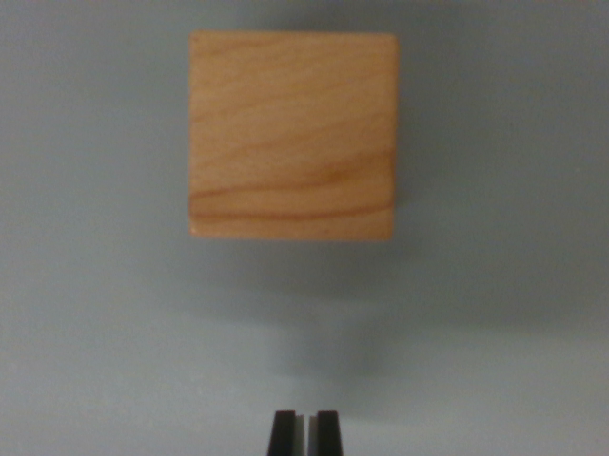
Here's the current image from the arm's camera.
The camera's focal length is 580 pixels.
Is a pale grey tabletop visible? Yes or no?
yes

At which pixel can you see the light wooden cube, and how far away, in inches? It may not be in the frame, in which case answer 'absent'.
x=292, y=135, 4.8 in

